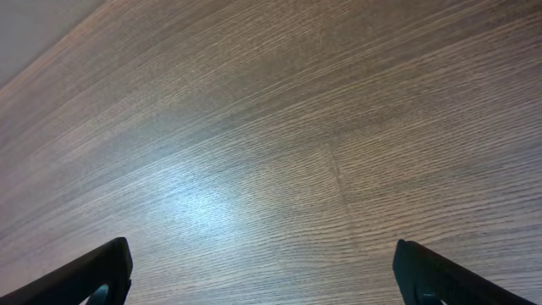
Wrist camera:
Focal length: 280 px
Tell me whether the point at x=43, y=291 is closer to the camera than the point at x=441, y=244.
yes
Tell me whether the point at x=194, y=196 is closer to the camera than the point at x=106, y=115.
yes
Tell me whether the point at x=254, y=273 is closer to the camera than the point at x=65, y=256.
yes
